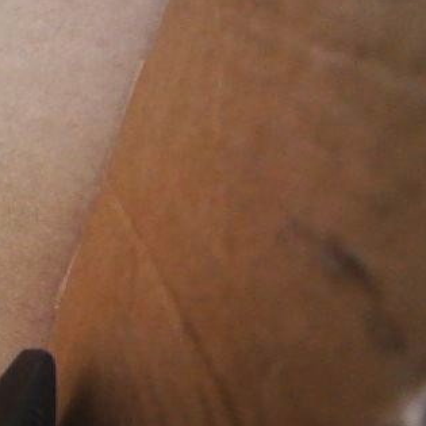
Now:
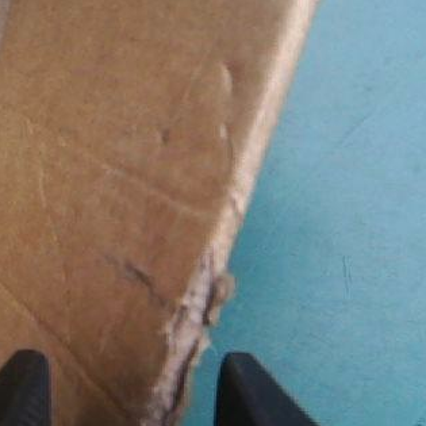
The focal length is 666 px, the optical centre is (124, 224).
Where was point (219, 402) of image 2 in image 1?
on the gripper
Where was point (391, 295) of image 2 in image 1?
out of view
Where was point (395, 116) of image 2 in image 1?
out of view
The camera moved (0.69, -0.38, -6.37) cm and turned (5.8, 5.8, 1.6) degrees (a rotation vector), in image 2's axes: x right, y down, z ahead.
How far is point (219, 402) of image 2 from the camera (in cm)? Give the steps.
Match in image 1: it moves with the camera, so can't triangulate
Depth by eye: about 11.2 cm
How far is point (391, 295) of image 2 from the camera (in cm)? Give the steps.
Match in image 1: out of view, so can't triangulate
Depth by eye: about 20.9 cm
